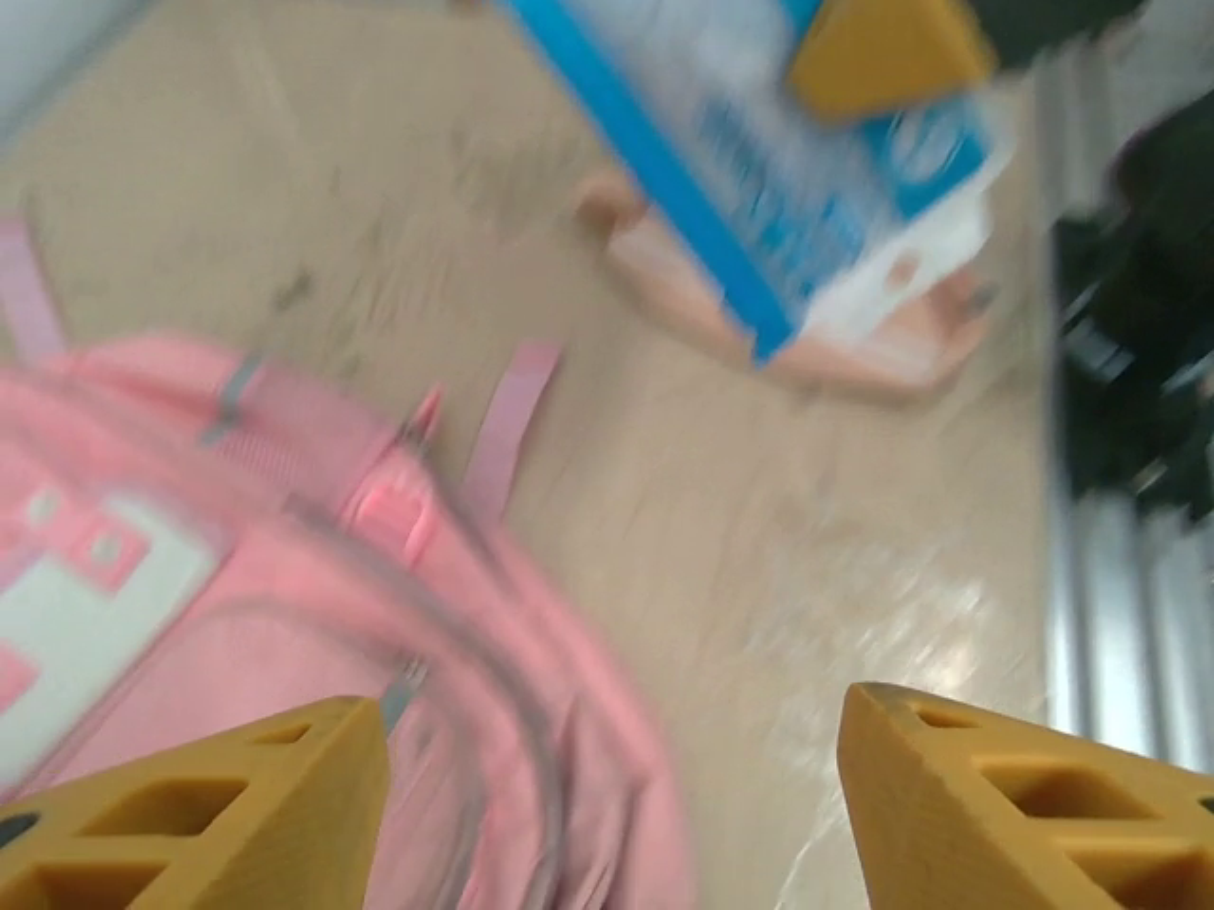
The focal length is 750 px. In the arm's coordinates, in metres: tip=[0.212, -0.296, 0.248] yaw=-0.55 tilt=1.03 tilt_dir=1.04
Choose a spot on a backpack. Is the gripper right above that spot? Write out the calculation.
Backpack: pixel (234, 548)
Where the gripper would land: (632, 860)
Error right in the picture ≈ -0.161 m
Error up in the picture ≈ 0.109 m
Picture right, in the arm's axes = (cos(yaw), sin(yaw)) = (cos(-0.55), sin(-0.55)) = (0.853, -0.523)
Picture up, in the arm's axes = (-sin(yaw), cos(yaw)) = (0.523, 0.853)
Move = error right × picture right + error up × picture up = -0.161 × (0.853, -0.523) + 0.109 × (0.523, 0.853) = (-0.080, 0.177) m
Goal = tip + move = (0.212, -0.296) + (-0.080, 0.177) = (0.132, -0.119) m
Length of the move = √((-0.080)² + 0.177²) = 0.194 m
Lined up (within 0.02 m)? 0.194 ≥ 0.02, so no
